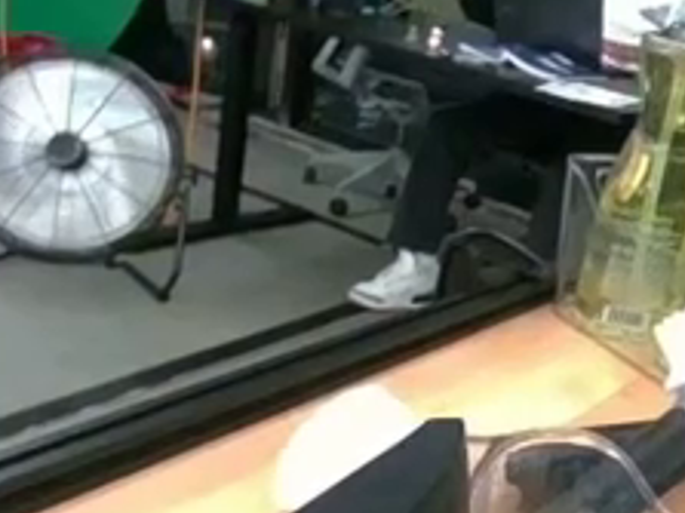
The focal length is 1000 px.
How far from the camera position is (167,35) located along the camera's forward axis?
180.60 inches

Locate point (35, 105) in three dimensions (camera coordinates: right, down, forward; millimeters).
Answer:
(-815, -410, 2985)

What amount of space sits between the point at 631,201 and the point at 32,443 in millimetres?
393

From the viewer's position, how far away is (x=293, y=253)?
136.77 inches

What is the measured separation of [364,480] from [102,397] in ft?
1.240

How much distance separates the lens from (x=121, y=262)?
3161 millimetres

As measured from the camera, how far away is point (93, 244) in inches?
118.54

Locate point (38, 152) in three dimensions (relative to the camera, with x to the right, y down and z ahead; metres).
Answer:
(-0.809, -0.284, 2.987)

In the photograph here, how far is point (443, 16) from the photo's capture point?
2.711 meters

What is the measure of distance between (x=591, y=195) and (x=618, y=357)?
0.400ft

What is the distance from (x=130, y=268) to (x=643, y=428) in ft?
9.103

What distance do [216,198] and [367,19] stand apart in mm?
1058

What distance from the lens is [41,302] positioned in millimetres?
2848

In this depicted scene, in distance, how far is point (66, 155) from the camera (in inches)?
117.96

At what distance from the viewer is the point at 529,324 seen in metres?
0.630

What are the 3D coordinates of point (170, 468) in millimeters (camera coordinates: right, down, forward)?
(-68, 88, 432)

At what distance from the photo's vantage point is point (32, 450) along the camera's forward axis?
411 millimetres

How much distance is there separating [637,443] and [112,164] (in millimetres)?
2717
